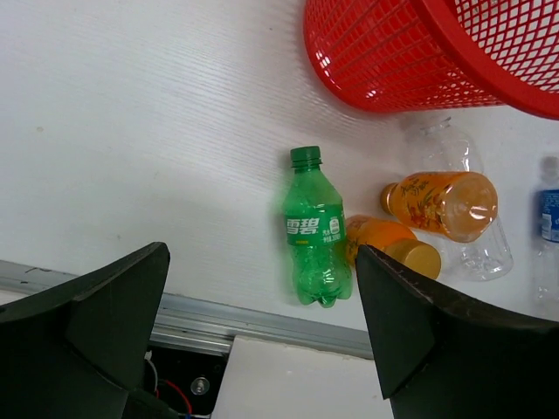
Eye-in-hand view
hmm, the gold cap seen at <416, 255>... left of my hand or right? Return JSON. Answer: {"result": "right"}
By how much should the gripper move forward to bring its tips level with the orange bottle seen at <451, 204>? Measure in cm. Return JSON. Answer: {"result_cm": 10.7}
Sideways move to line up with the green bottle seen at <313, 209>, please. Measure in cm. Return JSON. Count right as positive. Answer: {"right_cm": 4.2}
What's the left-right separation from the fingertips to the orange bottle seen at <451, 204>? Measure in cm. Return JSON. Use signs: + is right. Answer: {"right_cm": 15.5}
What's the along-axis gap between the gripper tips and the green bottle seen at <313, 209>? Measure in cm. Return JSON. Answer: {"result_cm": 12.5}
